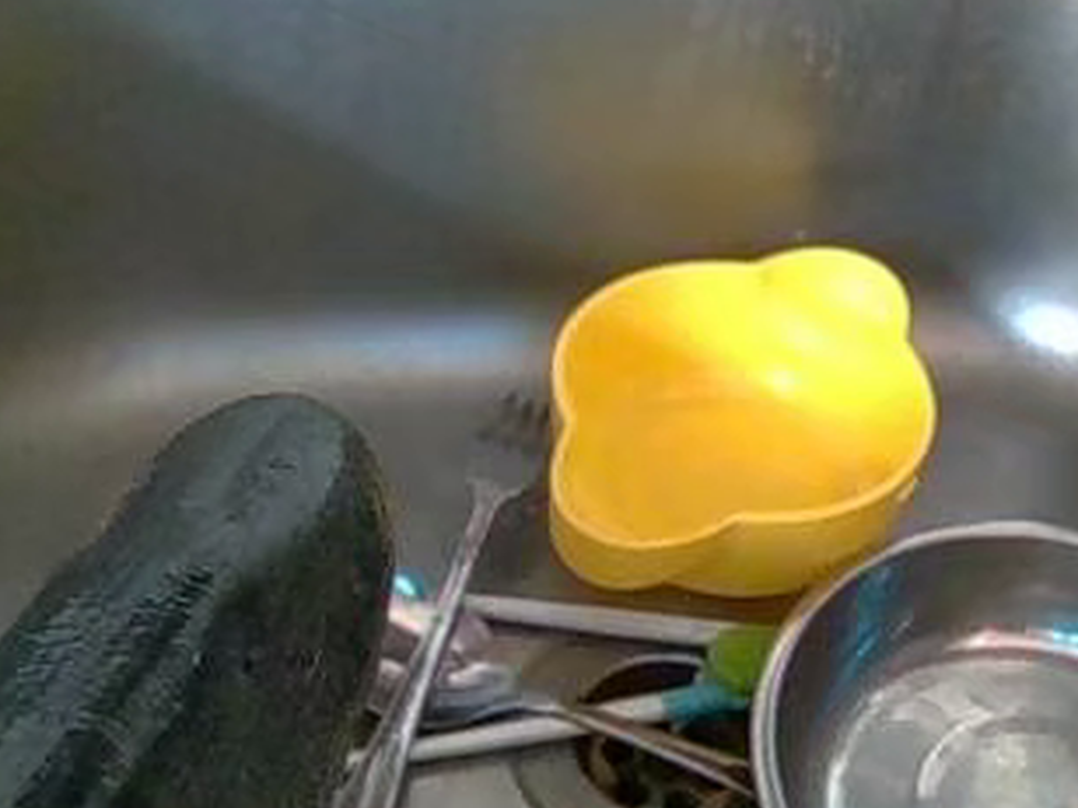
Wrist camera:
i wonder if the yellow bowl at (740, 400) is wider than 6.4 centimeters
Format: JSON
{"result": true}

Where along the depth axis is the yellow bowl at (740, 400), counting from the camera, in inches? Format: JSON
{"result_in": 16.6}

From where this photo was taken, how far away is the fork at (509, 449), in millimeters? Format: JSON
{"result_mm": 420}

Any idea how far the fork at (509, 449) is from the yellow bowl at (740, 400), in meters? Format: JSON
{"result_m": 0.070}

